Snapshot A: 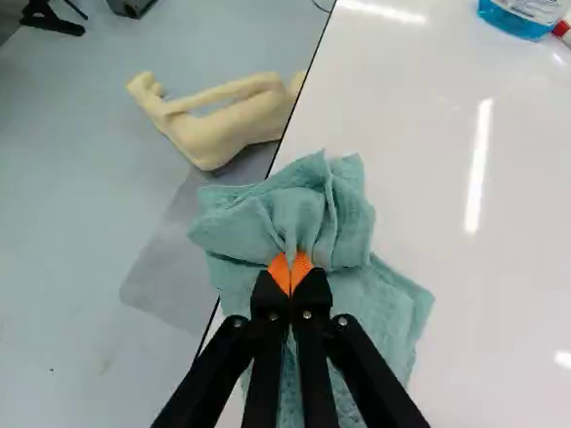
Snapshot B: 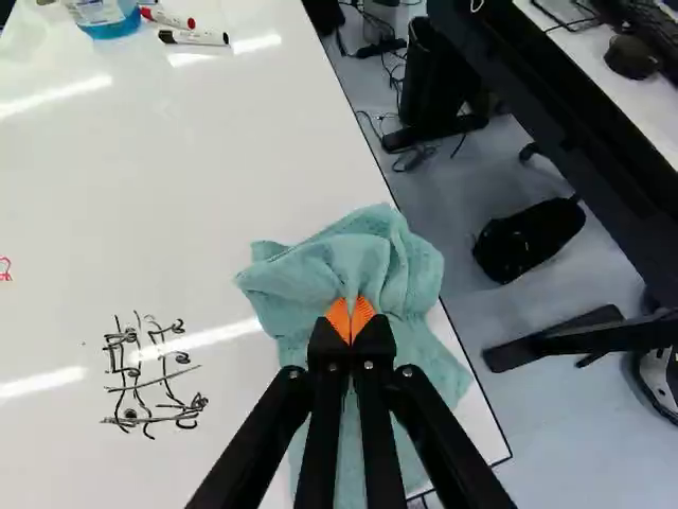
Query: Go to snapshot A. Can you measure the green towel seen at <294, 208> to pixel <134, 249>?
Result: 42.4 in
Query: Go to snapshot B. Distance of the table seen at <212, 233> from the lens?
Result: 11.3 in
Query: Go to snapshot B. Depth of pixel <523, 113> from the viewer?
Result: 21.7 in
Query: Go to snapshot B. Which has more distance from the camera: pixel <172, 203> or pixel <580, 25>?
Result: pixel <580, 25>
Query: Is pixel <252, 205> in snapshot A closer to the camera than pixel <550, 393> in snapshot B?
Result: yes
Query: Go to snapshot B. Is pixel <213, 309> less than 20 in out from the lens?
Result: yes
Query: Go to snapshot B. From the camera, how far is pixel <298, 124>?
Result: 13.6 in
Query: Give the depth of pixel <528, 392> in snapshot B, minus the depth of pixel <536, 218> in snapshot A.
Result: 27.5 in
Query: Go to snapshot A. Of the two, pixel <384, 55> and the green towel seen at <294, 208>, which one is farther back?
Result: pixel <384, 55>
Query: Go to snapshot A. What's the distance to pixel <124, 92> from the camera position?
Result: 52.7 in
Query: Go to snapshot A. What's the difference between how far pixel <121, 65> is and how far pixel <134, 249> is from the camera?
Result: 16.6 in
